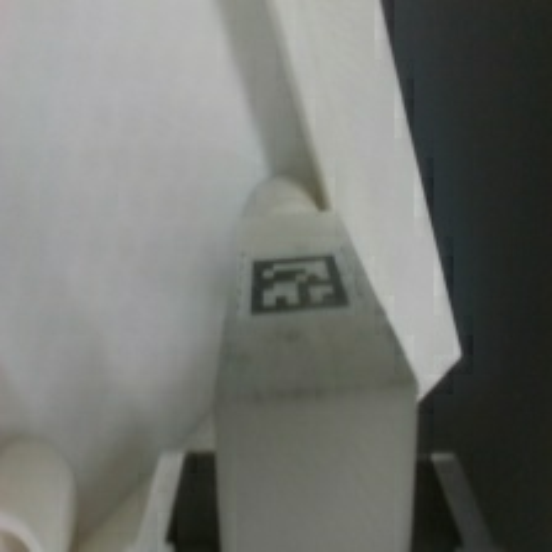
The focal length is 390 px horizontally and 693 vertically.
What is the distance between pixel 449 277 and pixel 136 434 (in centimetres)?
13.1

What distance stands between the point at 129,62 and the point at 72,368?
0.067m

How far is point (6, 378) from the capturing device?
0.145m

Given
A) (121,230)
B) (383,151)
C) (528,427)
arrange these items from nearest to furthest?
1. (383,151)
2. (121,230)
3. (528,427)

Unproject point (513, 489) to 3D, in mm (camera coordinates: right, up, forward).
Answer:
(110, -58, 184)

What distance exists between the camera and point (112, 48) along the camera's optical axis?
13.0 cm

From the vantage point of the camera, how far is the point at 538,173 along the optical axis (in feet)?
0.512

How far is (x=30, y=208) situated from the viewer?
0.136m

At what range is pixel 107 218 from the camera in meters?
0.139

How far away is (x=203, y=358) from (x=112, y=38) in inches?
2.78

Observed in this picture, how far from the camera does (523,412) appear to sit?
17.6cm

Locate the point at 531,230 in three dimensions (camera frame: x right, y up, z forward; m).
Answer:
(0.103, 0.010, 0.160)

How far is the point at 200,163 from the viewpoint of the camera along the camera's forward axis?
5.45 inches

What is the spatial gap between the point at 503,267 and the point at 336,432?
133mm

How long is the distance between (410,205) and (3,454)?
153 millimetres

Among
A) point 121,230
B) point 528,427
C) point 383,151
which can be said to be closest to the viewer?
point 383,151

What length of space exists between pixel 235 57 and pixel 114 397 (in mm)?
85

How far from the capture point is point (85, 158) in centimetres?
13.5

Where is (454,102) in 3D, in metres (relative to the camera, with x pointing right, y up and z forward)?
(0.066, 0.036, 0.148)

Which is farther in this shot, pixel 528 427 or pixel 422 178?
pixel 528 427

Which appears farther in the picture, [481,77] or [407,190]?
[481,77]

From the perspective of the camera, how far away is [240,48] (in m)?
0.133
